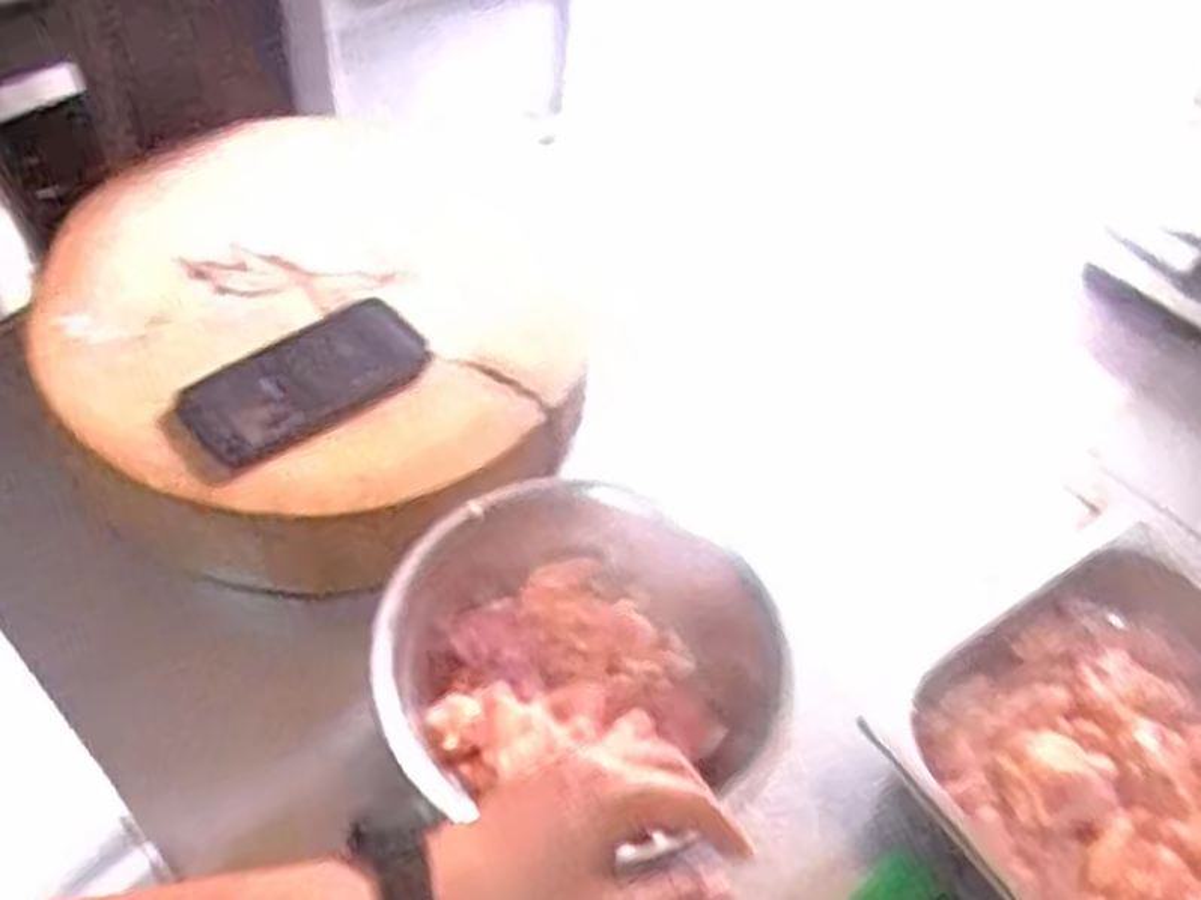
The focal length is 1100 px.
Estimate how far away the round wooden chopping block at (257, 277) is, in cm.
80.6
